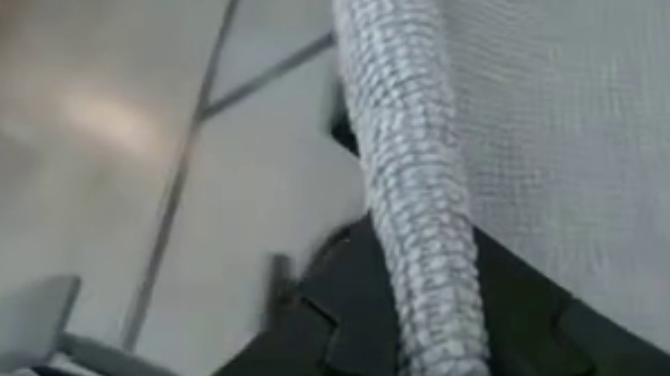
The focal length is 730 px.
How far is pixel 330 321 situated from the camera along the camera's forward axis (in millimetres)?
71

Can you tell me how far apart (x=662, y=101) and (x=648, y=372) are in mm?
119

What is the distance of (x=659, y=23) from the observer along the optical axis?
17.2cm

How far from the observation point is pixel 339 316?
7.2 centimetres

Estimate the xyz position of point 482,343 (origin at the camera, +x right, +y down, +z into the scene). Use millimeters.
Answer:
(14, 15, 71)

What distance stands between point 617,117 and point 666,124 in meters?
0.011

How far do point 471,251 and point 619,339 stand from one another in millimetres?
22

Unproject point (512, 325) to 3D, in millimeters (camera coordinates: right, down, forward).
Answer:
(17, 13, 71)

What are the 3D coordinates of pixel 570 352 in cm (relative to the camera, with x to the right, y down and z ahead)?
(2.0, 1.4, 6.5)

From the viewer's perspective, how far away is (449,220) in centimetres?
8.7

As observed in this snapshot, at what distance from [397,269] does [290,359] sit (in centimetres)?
2.1

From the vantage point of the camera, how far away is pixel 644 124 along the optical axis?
0.163 meters

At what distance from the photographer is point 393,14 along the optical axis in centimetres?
10.5

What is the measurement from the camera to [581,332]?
69 millimetres

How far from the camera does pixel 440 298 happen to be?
0.077 meters

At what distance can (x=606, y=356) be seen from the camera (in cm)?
6.5
